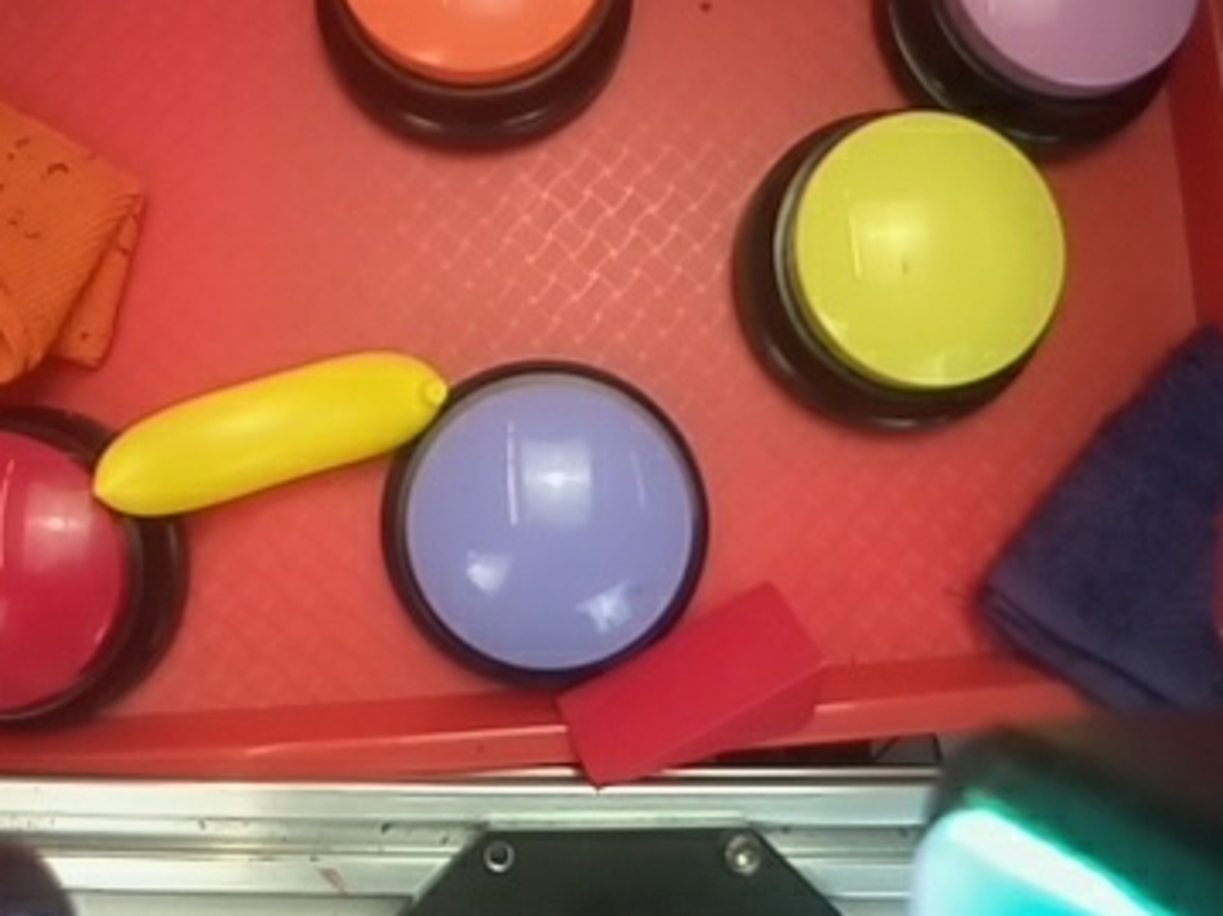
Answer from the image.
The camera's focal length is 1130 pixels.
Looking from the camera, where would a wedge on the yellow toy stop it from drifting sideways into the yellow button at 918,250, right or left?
Right.
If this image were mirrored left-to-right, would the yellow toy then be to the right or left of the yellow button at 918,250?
Right.
